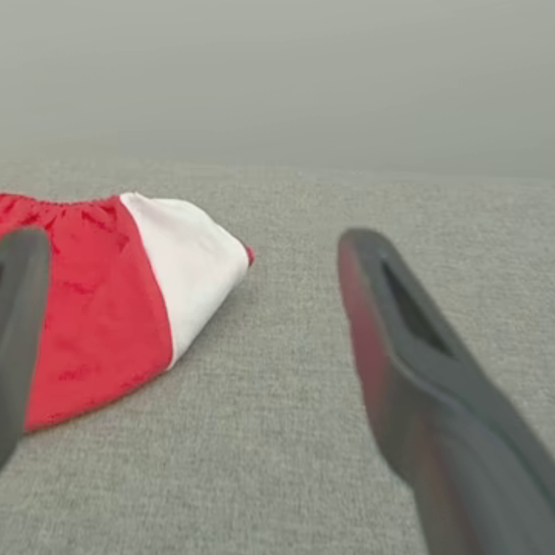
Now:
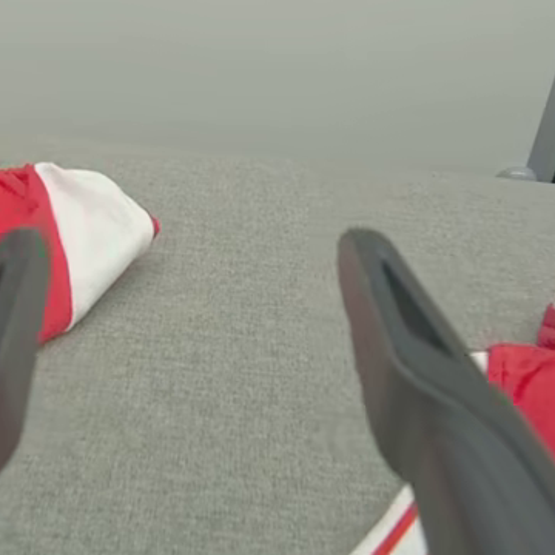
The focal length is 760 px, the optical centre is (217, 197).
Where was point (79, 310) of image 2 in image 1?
[179, 348]
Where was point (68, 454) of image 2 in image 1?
[184, 503]
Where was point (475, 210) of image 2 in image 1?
out of view
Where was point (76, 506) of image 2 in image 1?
out of view
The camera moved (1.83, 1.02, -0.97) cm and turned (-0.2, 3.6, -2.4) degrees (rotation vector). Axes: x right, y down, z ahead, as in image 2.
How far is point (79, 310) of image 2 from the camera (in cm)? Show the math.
Match in image 1: (179, 348)
Lens distortion: small
Without the rotation = (179, 348) rotated by (0.2, -3.6, 2.4) degrees = (125, 343)
Disparity in x = 125 - 79 = 46 px
Pixels from centre = 125 - 217 = -92 px
Depth = (focal length * move right - pixels from centre * move ahead) / disparity = (760 * 1.83 - (-92) * (-0.97)) / 46 = (1390.8 - 89.24) / 46 = 1301.56 / 46 = 28.3 cm
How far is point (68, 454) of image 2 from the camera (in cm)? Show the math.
Match in image 1: (184, 503)
Lens distortion: small
Without the rotation = (184, 503) rotated by (0.2, -3.6, 2.4) degrees = (123, 499)
Disparity in x = 123 - 68 = 55 px
Pixels from centre = 123 - 217 = -94 px
Depth = (focal length * move right - pixels from centre * move ahead) / disparity = (760 * 1.83 - (-94) * (-0.97)) / 55 = (1390.8 - 91.18) / 55 = 1299.62 / 55 = 23.6 cm
